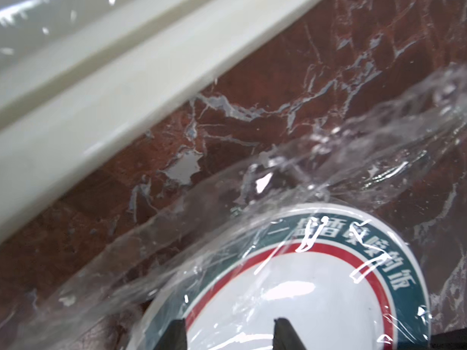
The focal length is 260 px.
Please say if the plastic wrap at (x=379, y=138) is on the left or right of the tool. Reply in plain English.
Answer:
Right, as far as I can tell.
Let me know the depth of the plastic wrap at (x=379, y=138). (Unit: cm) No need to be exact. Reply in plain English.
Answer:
That's 21 cm.
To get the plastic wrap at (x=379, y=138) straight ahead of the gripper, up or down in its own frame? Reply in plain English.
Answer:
Go up.
